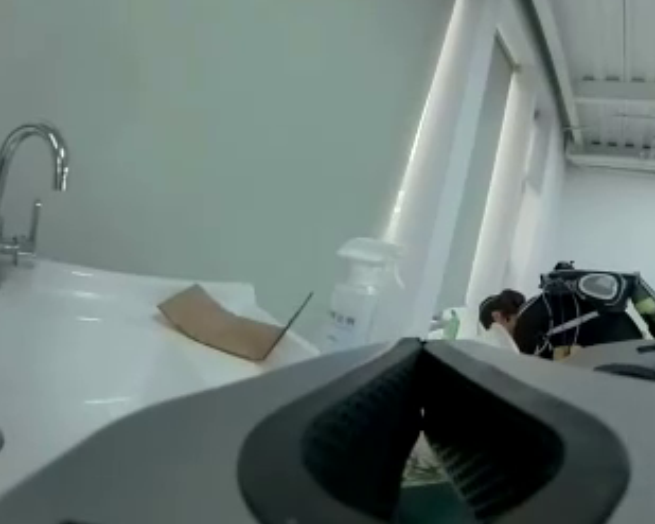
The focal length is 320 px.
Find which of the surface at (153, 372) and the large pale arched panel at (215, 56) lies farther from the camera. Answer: large pale arched panel at (215, 56)
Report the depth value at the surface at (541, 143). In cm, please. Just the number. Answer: 227.0
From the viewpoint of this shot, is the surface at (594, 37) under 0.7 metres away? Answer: No.
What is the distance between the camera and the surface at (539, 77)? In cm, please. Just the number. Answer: 175.3
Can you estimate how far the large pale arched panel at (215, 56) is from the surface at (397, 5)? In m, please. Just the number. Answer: 0.789
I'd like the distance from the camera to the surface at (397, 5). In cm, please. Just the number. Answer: 96.6
